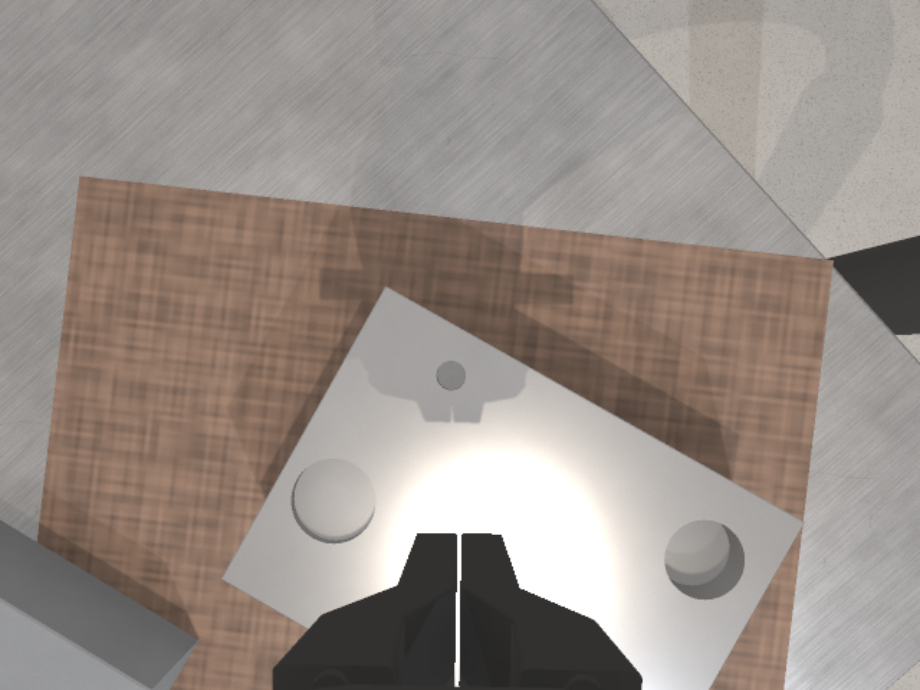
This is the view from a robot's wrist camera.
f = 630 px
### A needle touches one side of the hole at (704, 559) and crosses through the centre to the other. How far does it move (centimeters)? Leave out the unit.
3.0

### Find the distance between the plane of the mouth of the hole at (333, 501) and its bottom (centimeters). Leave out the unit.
0.4

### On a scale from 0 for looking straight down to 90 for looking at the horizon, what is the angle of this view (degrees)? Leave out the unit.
1

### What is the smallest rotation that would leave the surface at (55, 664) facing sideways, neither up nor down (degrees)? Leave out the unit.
90

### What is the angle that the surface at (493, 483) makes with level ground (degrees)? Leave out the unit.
0

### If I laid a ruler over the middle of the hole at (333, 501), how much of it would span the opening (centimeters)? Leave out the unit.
3.3

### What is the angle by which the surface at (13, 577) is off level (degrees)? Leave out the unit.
90

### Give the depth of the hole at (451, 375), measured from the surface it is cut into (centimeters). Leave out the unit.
0.5

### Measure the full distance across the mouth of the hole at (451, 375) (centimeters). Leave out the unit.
1.1

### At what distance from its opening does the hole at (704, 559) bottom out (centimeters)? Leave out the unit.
1.4

